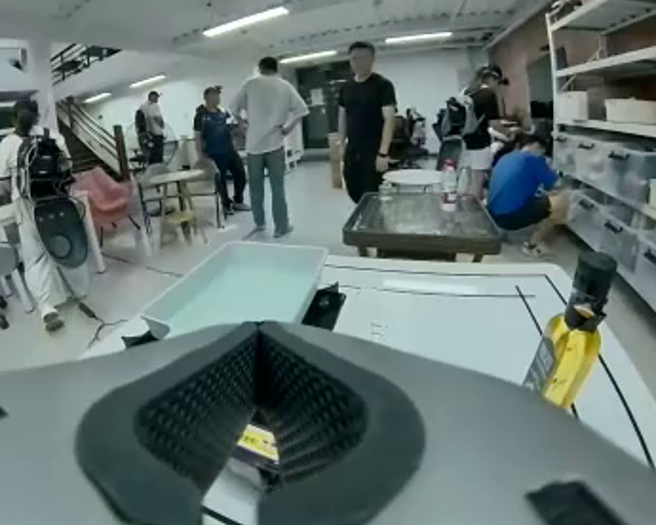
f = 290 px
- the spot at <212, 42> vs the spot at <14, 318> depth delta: 2.5 meters
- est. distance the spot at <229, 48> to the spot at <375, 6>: 2.9 meters
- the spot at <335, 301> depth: 0.4 meters
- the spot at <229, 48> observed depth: 4.3 meters
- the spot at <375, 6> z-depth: 3.4 meters
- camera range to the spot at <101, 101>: 4.0 meters
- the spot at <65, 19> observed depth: 1.8 meters
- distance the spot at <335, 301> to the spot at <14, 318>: 2.5 meters
